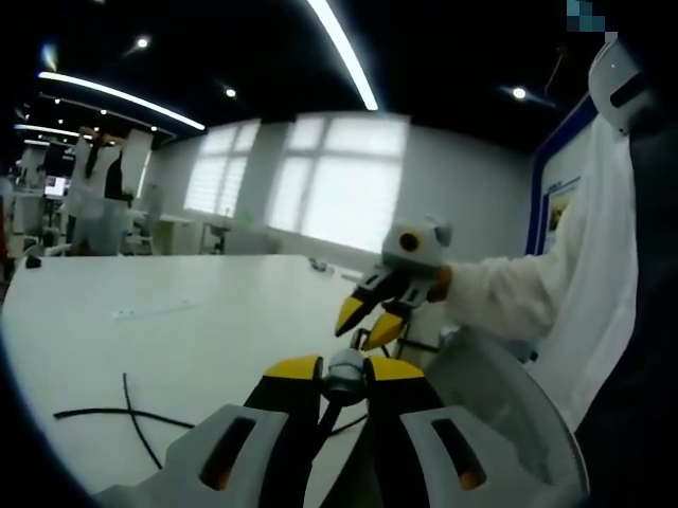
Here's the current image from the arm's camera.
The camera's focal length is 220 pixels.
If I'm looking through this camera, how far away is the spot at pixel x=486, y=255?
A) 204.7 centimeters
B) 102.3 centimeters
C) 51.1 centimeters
A

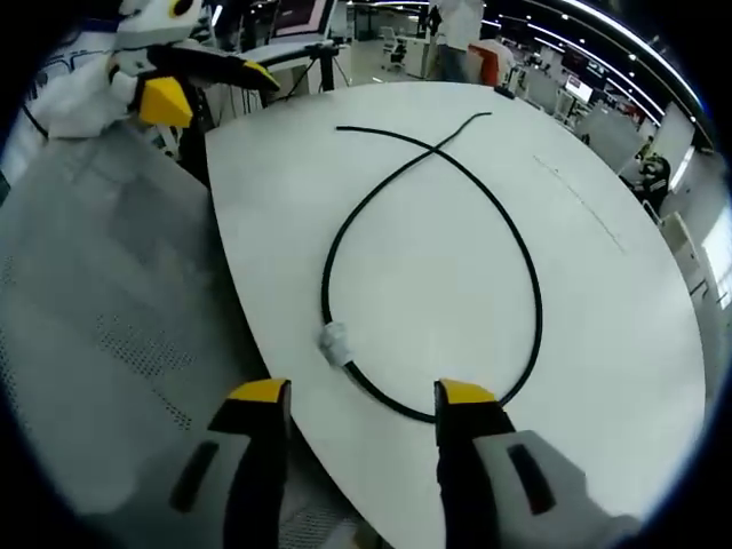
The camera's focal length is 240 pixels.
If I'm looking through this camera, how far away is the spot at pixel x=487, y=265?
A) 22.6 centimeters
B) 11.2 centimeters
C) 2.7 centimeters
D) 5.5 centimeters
A

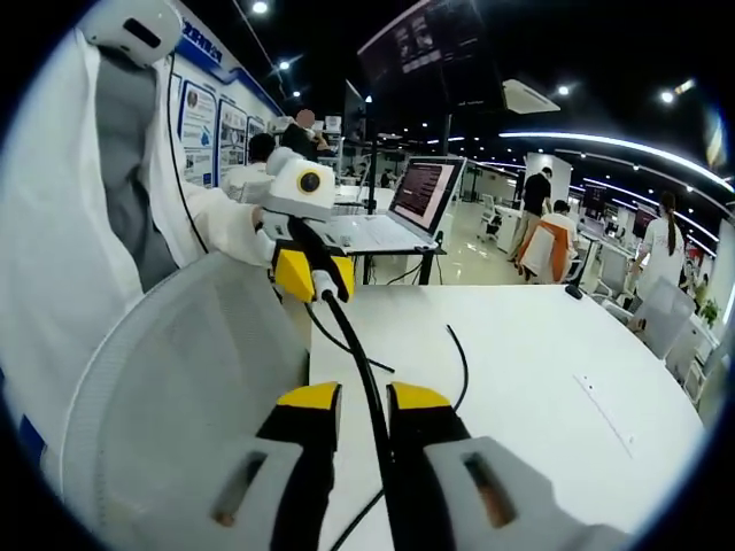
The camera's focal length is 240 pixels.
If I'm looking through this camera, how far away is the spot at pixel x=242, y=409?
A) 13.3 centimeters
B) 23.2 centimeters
B

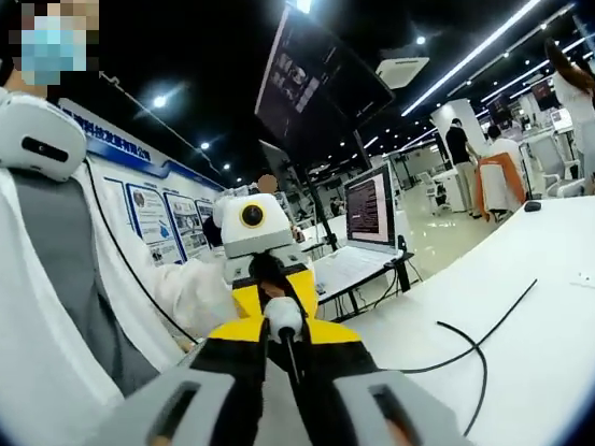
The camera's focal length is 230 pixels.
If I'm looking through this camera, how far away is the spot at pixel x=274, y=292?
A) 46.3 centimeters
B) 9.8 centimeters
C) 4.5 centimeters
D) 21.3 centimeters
D

